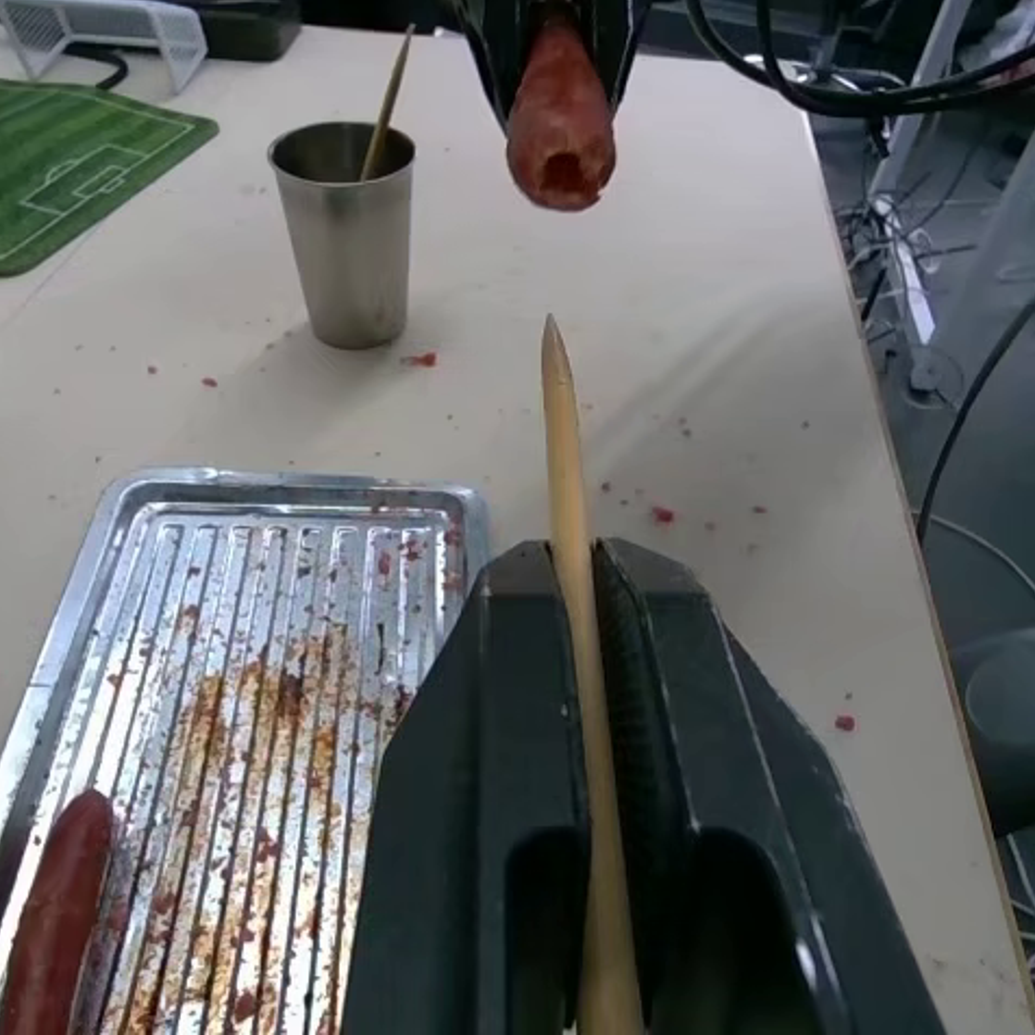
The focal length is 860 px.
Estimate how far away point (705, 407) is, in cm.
36.7
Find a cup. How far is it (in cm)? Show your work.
Location: (342, 233)
Edges: (341, 122), (341, 346)
Size in the image = 346 − 122 = 224 px
Physical size ≈ 9.6 cm
Distance from the camera = focal length × physical size / size in the image = 860 × 9.6 / 224 = 36.9 cm
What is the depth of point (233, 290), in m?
0.420
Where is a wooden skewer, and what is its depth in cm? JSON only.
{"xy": [562, 457], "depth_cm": 11.1}
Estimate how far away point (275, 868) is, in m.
0.220
